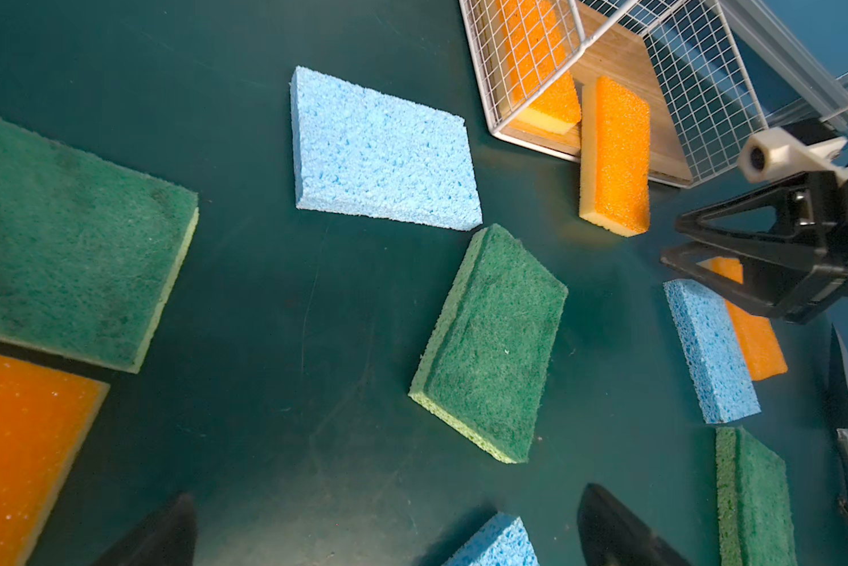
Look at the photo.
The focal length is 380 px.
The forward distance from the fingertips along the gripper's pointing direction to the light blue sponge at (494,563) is 4 centimeters.
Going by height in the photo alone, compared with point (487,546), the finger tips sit higher.
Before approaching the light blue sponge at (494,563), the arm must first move 5 centimeters to the right and 11 centimeters down.
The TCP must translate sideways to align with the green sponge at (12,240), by 13 centimeters to the left.
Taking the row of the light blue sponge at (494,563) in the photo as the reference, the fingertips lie above it.
